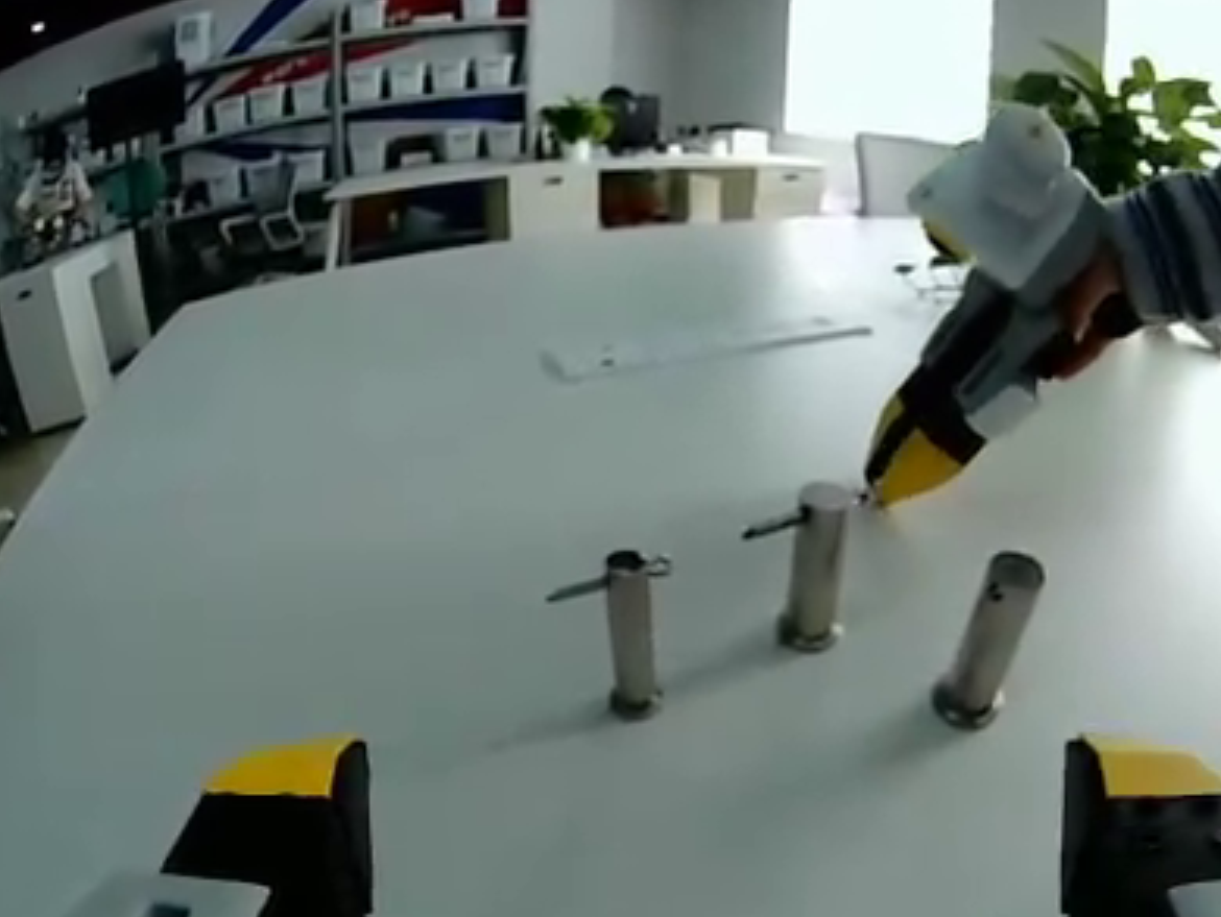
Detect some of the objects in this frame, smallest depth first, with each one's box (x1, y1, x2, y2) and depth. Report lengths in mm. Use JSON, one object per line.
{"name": "white cabinet", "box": [492, 163, 601, 238], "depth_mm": 2679}
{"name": "green potted plant", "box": [542, 97, 614, 163], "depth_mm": 2963}
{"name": "white storage bin", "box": [247, 85, 285, 125], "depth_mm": 3569}
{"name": "white storage bin", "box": [288, 72, 329, 116], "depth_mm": 3701}
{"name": "white storage bin", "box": [344, 66, 382, 103], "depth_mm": 3813}
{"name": "white storage bin", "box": [473, 53, 517, 88], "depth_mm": 4221}
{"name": "white storage bin", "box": [441, 125, 479, 163], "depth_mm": 4331}
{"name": "white storage bin", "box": [485, 125, 523, 163], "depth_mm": 4462}

